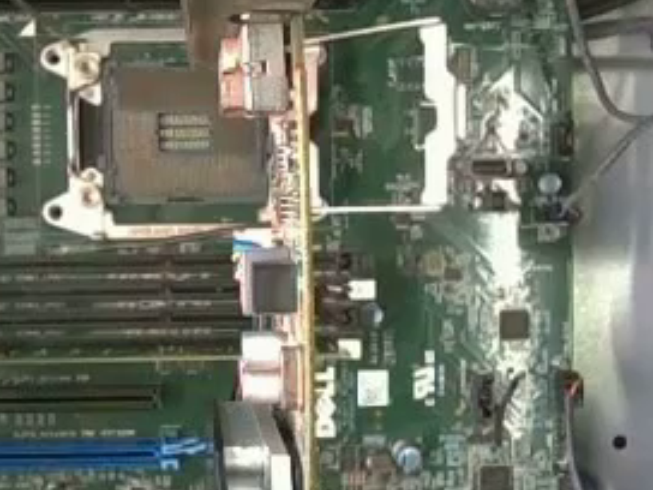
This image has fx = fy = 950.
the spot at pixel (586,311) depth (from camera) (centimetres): 37.6
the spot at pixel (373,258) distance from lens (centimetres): 35.1
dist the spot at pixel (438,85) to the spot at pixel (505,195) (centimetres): 6.7
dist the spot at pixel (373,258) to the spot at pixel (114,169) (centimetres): 10.0
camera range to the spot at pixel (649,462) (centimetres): 38.5
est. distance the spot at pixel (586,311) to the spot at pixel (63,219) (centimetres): 20.1
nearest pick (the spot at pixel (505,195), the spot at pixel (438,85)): spot at pixel (438,85)
